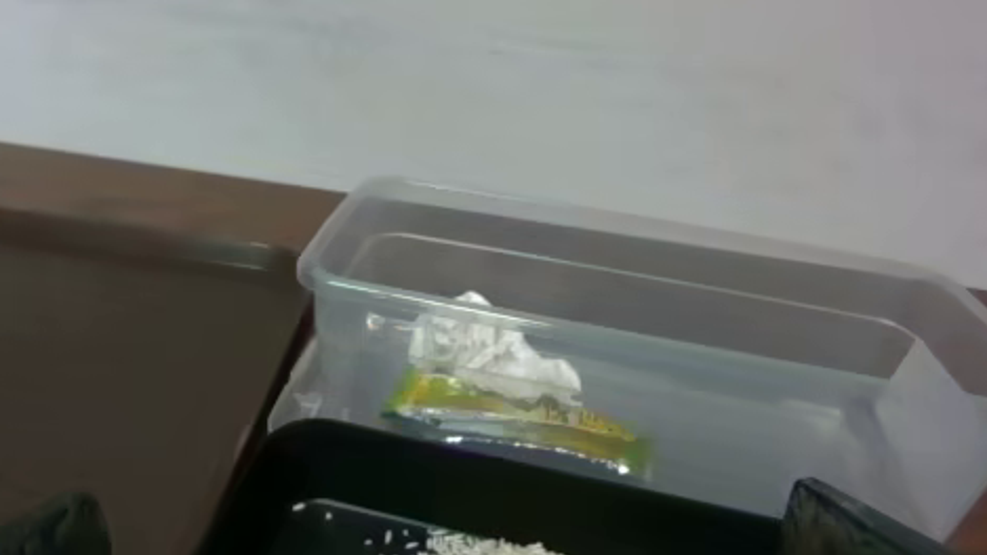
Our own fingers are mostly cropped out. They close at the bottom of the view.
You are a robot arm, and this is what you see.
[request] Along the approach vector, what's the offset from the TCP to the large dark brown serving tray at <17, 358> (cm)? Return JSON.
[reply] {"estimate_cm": 26}
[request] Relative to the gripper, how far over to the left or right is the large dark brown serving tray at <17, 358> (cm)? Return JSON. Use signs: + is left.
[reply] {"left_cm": 23}
